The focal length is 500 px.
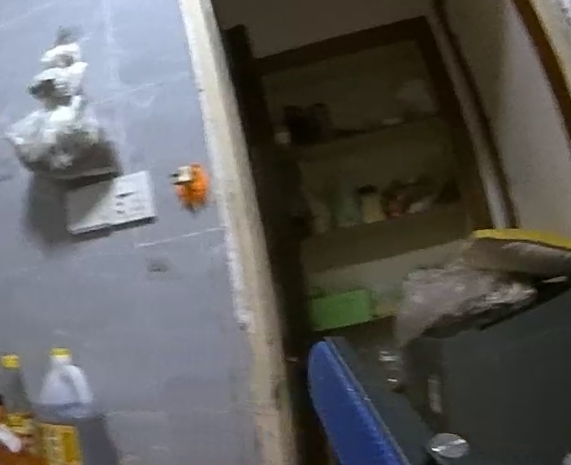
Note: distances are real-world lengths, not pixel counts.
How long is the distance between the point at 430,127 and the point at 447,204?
0.35 m

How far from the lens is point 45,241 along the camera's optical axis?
0.87m

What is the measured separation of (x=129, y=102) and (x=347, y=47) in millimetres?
1520

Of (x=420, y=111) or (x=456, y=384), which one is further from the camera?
(x=420, y=111)

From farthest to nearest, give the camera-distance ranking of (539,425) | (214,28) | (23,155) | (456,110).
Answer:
(456,110) → (539,425) → (214,28) → (23,155)

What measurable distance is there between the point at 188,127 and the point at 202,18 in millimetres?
232

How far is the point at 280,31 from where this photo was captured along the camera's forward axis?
6.954ft

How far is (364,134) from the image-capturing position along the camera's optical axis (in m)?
2.13

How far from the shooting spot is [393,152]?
7.016 ft

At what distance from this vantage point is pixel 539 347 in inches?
42.99

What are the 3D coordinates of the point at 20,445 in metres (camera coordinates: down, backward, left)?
(0.379, -0.716, 0.431)

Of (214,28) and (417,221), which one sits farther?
(417,221)

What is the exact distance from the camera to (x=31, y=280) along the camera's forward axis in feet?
2.85

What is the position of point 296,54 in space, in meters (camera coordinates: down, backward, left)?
(-0.805, -2.194, -0.076)

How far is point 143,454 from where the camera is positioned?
0.80 metres

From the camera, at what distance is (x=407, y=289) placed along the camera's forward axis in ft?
4.37

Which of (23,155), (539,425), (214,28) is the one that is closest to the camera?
(23,155)

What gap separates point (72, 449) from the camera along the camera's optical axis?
710 millimetres

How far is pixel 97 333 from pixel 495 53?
59.87 inches

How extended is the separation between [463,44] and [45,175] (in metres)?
1.70

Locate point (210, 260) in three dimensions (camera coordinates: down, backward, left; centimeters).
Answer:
(4.7, -83.8, 12.6)

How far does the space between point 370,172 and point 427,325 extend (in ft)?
3.28
